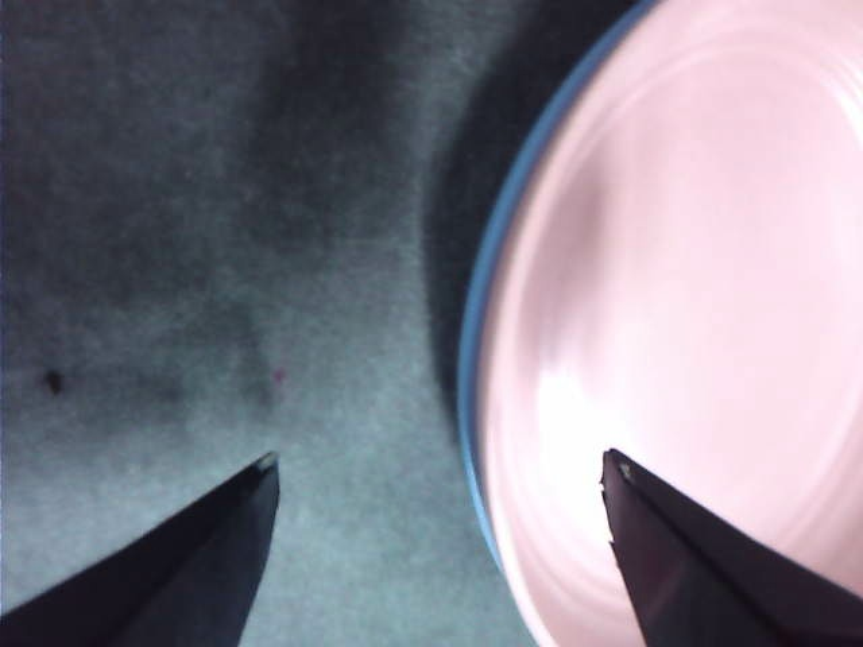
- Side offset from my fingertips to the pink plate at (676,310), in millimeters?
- 65mm to the right
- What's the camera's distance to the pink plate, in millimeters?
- Roughly 174mm
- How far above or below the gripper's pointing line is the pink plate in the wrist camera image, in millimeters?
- 14mm up
